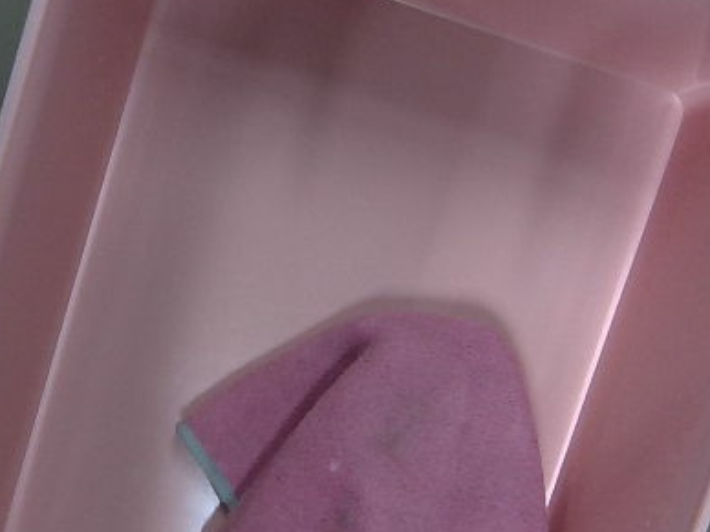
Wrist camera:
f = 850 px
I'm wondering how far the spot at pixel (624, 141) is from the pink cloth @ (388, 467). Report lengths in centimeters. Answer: Approximately 16.7 cm.
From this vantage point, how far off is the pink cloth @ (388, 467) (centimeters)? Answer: Approximately 33.0 cm.
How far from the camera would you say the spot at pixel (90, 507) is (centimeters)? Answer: Approximately 35.4 cm.
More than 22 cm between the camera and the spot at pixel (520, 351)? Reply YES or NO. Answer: YES.
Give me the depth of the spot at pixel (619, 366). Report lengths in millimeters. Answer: Approximately 349 mm.
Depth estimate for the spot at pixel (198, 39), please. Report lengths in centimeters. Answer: Approximately 34.4 cm.
